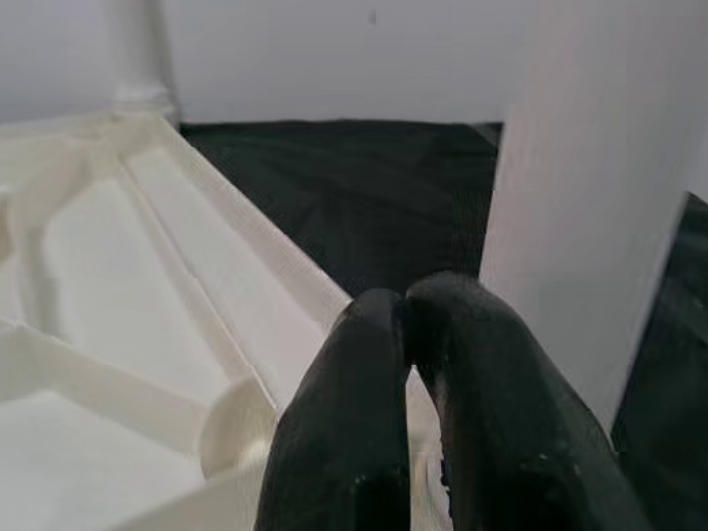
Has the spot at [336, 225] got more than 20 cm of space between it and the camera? yes
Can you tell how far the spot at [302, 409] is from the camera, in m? Approximately 0.067 m.
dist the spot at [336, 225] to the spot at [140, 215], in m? That's roughly 0.128 m.
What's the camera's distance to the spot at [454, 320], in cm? It's about 7.7 cm away.
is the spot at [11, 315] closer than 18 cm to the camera no
